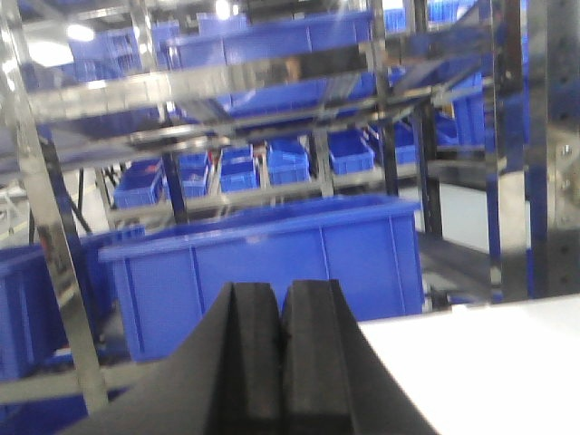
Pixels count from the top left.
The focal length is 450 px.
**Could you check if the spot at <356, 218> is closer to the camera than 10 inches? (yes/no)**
No

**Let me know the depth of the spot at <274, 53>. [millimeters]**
940 millimeters

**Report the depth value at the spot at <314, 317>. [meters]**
0.096 meters

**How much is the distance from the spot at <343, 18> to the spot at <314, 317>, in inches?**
36.2 inches

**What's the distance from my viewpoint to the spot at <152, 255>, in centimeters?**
63.9 centimeters

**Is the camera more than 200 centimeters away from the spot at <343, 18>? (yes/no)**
No

